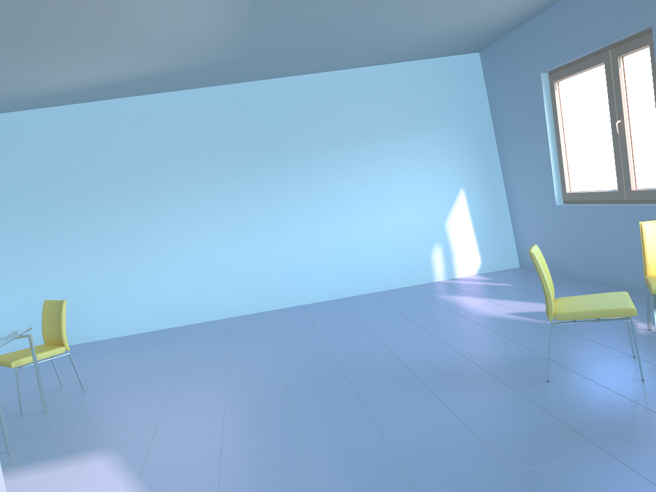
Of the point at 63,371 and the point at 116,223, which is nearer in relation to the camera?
the point at 63,371

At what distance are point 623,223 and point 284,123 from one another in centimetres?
350

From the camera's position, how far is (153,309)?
241 inches

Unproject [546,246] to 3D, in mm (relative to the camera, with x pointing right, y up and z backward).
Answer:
(2240, -3, -5835)

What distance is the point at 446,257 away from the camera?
6387 millimetres

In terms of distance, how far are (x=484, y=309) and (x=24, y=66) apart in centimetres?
416

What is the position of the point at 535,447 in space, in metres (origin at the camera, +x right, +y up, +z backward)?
(0.87, -0.84, -2.38)

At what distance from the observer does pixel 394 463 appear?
2.43 metres

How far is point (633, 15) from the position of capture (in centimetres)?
409

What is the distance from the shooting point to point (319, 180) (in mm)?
6243

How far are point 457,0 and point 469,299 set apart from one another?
101 inches

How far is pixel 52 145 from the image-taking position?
19.3 ft

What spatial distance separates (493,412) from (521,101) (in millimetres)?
4000

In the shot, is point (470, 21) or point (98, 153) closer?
point (470, 21)

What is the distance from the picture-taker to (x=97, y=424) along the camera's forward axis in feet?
11.5

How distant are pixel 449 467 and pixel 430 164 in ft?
14.8

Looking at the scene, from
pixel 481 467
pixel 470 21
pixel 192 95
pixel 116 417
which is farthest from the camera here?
pixel 192 95

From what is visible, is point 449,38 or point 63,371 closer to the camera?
point 63,371

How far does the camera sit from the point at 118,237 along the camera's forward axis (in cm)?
602

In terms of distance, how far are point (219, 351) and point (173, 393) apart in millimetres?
948

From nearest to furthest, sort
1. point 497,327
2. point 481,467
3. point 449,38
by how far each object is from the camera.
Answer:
point 481,467 < point 497,327 < point 449,38

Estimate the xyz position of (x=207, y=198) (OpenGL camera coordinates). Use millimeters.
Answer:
(-1285, 504, -6075)

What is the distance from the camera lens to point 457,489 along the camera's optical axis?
2.16m
